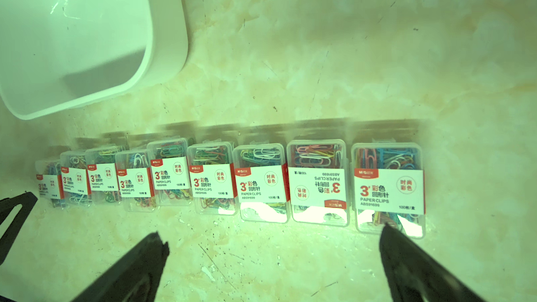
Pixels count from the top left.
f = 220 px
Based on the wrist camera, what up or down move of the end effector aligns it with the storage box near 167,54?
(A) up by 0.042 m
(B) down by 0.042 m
A
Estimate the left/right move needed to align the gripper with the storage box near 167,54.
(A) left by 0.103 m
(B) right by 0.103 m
A
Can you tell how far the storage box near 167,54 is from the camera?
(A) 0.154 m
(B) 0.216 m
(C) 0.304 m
B
